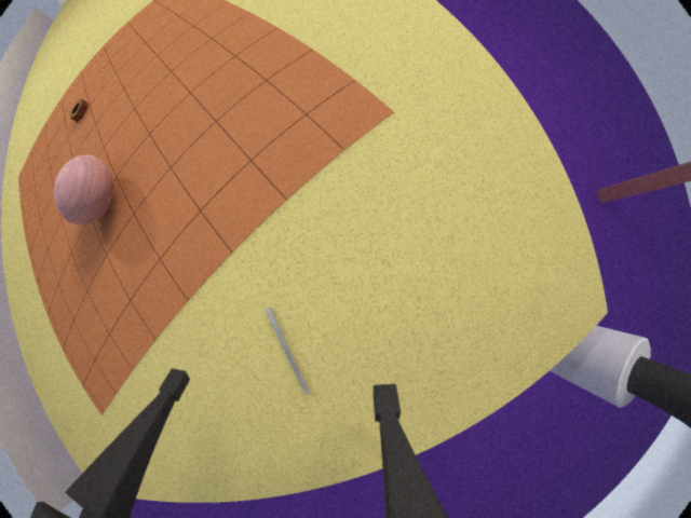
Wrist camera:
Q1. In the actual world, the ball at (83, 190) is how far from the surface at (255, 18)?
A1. 22.9 cm.

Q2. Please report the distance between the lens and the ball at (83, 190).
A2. 12.7 cm.

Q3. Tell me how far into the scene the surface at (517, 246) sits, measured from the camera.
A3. 17.3 cm.

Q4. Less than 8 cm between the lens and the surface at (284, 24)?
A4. No.

